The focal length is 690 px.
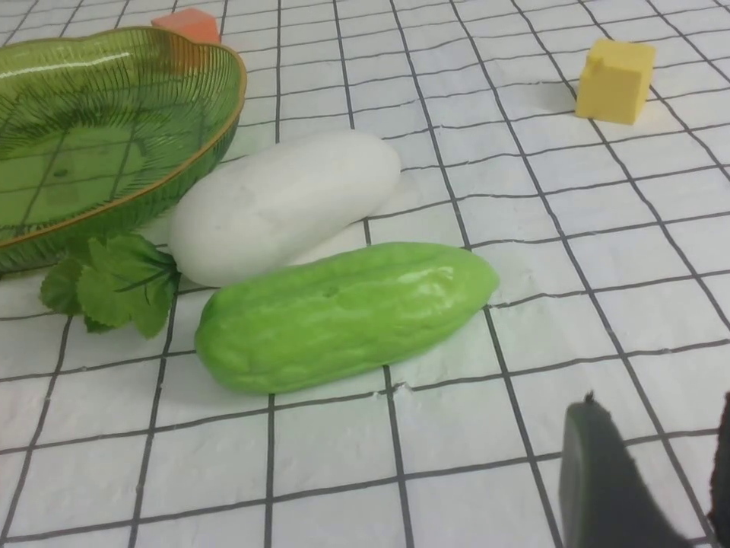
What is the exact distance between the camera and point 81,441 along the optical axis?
284 mm

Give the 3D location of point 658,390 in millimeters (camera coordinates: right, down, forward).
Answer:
(114, 45, 262)

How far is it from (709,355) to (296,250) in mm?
188

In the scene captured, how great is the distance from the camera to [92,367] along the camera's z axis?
31.6cm

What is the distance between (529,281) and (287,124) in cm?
21.8

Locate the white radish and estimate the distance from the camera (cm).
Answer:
[281, 201], 31.9 cm

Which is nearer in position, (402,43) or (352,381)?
(352,381)

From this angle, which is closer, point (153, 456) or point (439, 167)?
point (153, 456)

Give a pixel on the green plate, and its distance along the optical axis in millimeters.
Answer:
(45,152), 458 millimeters

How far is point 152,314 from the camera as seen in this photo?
0.306 meters

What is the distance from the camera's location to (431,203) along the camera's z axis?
374mm

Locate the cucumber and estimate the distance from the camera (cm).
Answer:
[350,312], 26.1 cm

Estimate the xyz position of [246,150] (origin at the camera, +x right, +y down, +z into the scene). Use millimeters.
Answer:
(-75, -78, 443)

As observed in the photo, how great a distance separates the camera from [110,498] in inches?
10.30

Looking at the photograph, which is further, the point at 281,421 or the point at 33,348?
the point at 33,348

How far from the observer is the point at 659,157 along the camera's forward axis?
378 mm

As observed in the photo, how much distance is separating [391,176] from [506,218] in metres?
0.064

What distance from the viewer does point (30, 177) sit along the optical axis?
438mm

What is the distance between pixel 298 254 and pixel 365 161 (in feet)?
0.188

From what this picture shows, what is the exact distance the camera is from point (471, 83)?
1.549 feet
